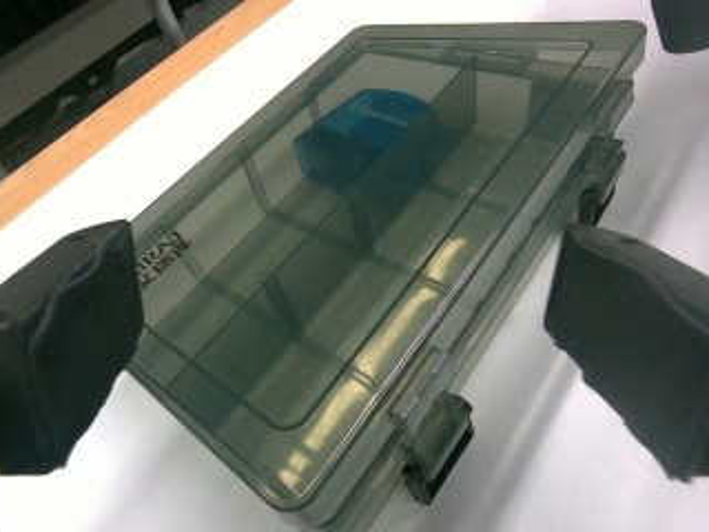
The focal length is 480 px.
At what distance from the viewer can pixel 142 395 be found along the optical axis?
0.623 feet

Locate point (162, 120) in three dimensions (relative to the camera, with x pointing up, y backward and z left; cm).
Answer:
(10.1, -32.4, 13.4)

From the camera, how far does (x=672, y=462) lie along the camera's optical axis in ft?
0.253

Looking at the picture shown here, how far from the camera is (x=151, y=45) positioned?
2013 millimetres

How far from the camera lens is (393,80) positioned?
0.809ft

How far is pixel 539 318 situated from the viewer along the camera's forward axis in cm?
18.2

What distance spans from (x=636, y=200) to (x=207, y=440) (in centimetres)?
19.1

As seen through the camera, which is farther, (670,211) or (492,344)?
(670,211)

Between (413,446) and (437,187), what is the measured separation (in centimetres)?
13.5

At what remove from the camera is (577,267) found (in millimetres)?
96

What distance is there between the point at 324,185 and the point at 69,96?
6.798 ft

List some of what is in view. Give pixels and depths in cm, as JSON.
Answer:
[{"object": "blue insert", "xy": [360, 134], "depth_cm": 23.7}]

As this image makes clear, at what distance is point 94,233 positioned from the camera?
86 millimetres

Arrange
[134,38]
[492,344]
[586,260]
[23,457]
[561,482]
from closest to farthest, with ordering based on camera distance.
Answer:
[23,457] → [586,260] → [561,482] → [492,344] → [134,38]

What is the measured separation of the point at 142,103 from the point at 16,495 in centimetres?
31.8

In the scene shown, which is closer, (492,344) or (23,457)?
(23,457)

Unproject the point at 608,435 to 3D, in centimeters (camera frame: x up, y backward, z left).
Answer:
(-5.2, -15.3, -7.7)

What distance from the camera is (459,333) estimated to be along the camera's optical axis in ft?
0.438
